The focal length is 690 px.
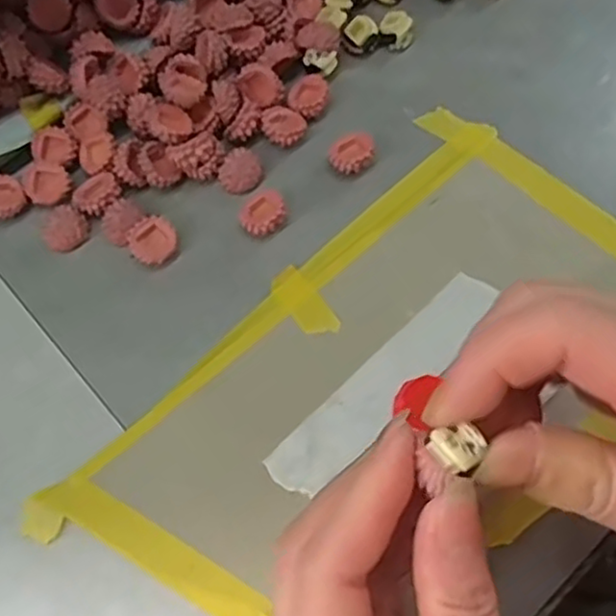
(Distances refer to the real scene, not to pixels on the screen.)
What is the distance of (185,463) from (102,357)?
0.059m

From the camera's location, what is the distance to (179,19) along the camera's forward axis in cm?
31.4

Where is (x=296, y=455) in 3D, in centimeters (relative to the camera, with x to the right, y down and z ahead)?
(-0.4, 5.5, 25.8)

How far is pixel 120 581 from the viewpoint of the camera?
0.246 m

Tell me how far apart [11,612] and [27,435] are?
63mm

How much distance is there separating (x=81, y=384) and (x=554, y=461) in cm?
18.1

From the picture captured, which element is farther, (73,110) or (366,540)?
(73,110)

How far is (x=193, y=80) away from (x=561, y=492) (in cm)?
23.2

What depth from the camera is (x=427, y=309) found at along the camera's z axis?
284mm

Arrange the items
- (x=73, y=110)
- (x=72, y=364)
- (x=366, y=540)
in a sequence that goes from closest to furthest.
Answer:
(x=366, y=540) → (x=72, y=364) → (x=73, y=110)

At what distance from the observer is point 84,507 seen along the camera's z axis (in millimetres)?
252

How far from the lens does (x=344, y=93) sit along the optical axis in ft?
1.079

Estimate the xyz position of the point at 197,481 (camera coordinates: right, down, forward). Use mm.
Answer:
(-41, 65, 255)

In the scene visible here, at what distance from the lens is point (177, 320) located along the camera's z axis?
0.284 meters

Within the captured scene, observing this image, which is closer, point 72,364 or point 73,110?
point 72,364

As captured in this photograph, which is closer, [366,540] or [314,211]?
[366,540]

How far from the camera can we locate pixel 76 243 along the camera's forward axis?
0.296m

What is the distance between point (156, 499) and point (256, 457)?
0.130 ft

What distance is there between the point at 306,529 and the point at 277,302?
0.378ft

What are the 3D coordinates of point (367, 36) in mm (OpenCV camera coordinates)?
(29, -131, 330)

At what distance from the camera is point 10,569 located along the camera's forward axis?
25.0 centimetres

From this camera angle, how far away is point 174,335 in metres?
0.281

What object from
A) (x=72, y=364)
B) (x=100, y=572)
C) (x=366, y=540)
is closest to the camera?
(x=366, y=540)
